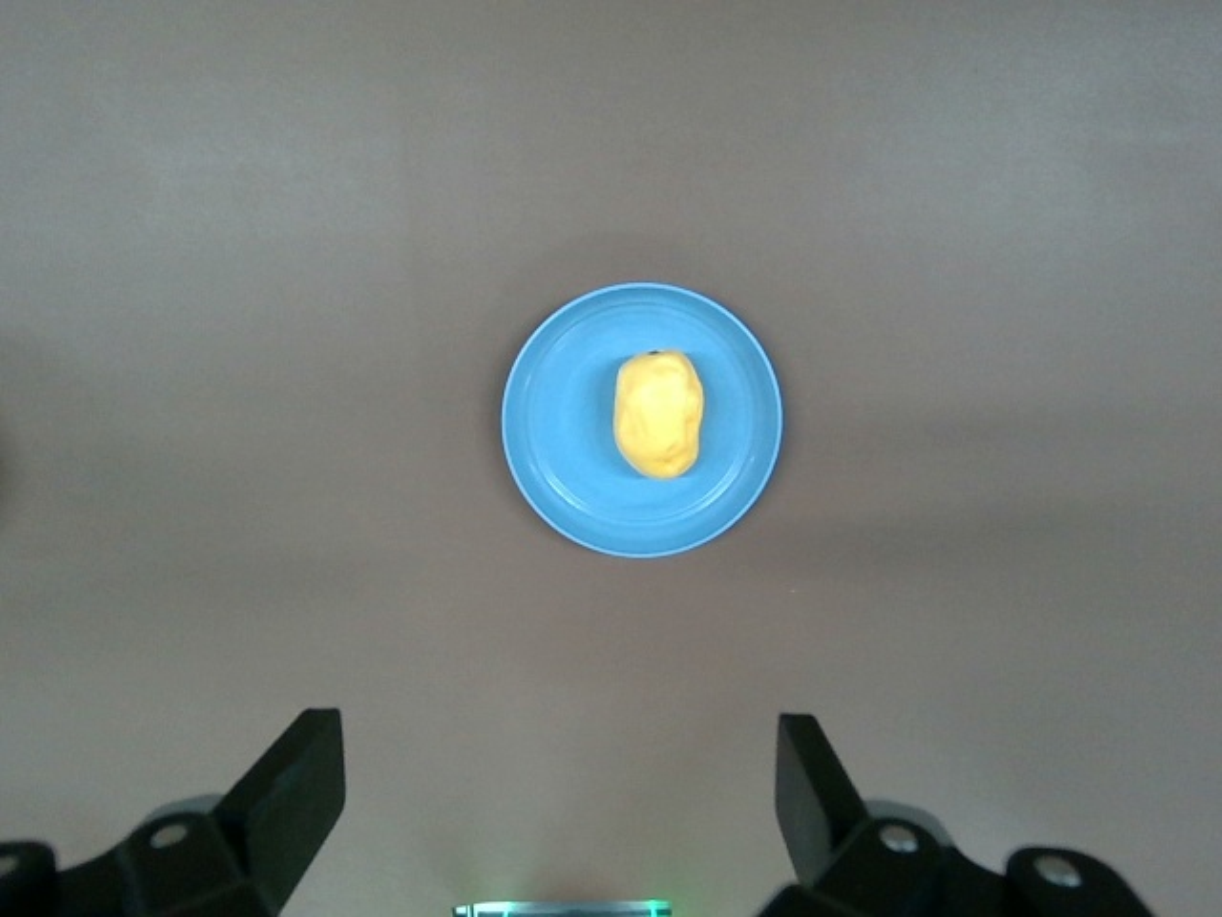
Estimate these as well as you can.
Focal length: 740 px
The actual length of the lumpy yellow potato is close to 3.4 in.
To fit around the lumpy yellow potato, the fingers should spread 2.4 in.
